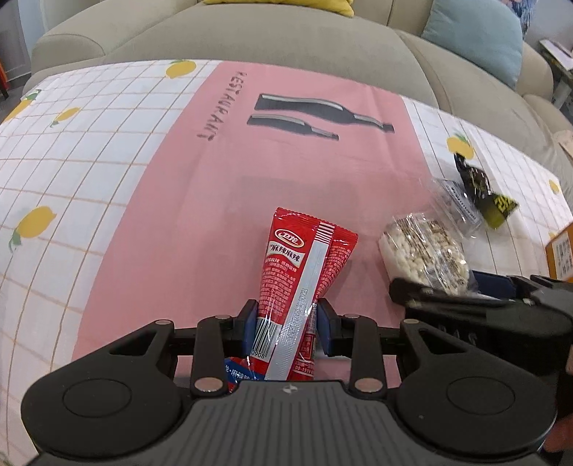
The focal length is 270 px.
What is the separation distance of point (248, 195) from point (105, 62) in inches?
18.41

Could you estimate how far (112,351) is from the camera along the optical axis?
0.068 m

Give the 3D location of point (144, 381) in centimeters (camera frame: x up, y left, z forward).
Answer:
(-3.7, 3.6, 5.5)

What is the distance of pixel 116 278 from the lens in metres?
0.167

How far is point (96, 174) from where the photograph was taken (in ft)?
0.698

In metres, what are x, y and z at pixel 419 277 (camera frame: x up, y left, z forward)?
(-0.031, -0.095, 0.176)

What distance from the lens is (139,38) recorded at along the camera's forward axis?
1.403 feet

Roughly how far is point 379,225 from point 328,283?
3.79 inches

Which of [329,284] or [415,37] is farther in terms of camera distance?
[415,37]

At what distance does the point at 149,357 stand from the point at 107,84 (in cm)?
42.9

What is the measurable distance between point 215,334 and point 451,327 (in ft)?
0.389

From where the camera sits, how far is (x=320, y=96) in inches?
12.81

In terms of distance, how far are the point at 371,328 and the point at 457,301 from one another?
76 mm

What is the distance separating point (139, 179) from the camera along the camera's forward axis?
0.706 feet

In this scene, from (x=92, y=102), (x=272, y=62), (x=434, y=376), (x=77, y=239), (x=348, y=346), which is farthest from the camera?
(x=272, y=62)

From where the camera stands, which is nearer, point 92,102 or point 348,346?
point 348,346

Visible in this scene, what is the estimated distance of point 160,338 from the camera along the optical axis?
0.262 ft

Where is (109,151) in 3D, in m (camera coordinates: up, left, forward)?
(0.086, 0.184, 0.230)

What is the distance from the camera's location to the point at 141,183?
21.3 cm

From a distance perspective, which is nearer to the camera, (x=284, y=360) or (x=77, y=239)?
(x=284, y=360)

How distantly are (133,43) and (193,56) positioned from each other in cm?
21.1

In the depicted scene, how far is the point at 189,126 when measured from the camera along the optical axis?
25.9cm

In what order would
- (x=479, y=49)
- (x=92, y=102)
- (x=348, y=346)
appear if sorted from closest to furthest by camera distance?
(x=348, y=346), (x=92, y=102), (x=479, y=49)
